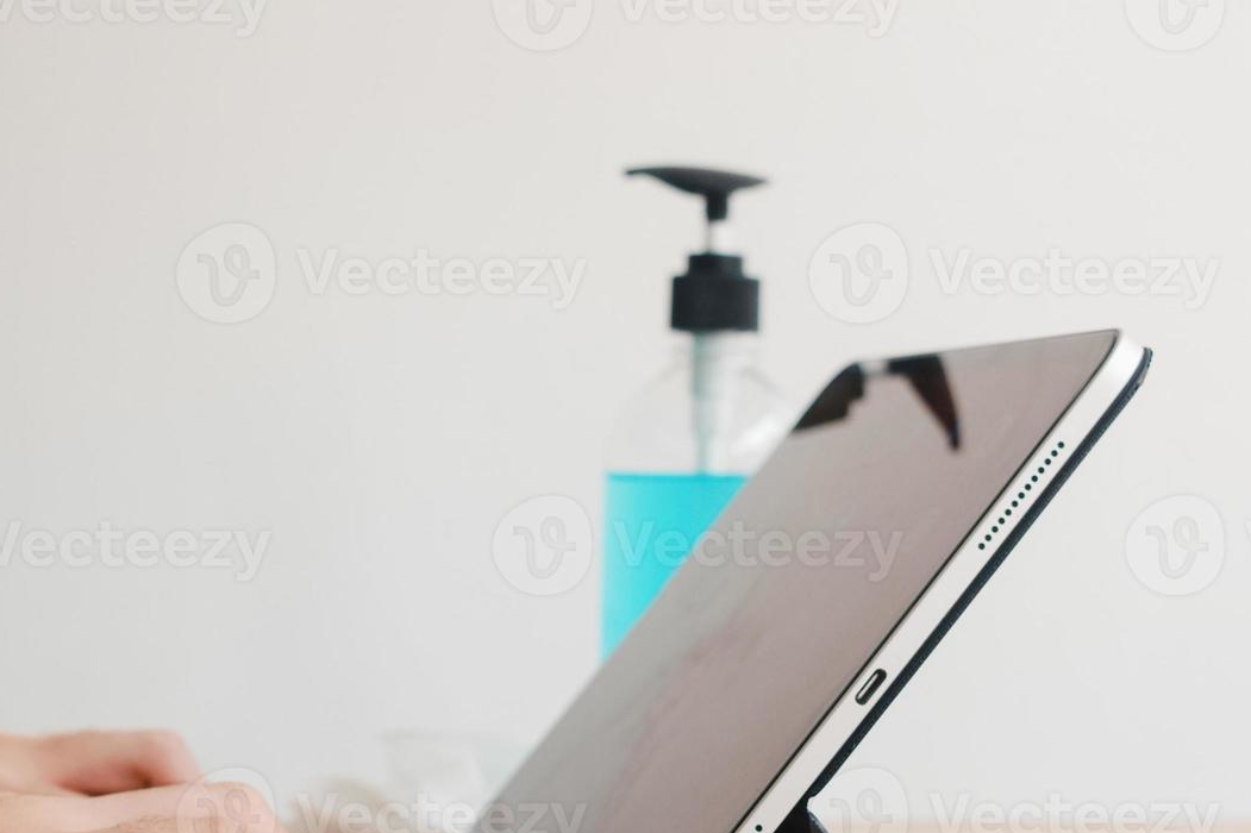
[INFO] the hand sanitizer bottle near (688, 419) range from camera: 91.0 cm
